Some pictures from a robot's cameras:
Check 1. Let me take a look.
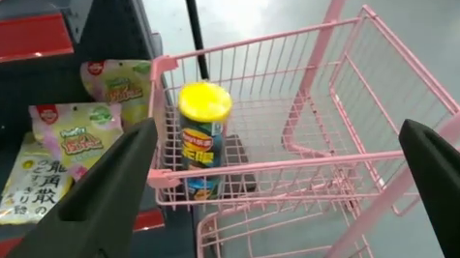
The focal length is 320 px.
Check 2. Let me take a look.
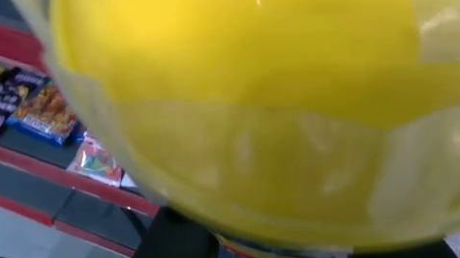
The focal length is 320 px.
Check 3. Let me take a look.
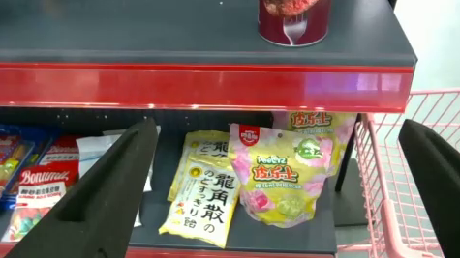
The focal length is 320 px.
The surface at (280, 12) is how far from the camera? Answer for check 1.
Approximately 2.32 metres.
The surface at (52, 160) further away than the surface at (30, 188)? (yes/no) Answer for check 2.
No
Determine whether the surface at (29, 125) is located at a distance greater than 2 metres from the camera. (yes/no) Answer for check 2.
No
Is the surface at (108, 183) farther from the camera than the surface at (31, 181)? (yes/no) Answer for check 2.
No
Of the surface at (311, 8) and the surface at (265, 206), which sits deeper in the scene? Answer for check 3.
The surface at (265, 206), it's more distant.
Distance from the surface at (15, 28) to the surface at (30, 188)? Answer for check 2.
roughly 0.97 metres
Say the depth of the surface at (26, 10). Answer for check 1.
Close to 0.36 metres.
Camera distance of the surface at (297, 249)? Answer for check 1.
I'd say 1.07 metres.
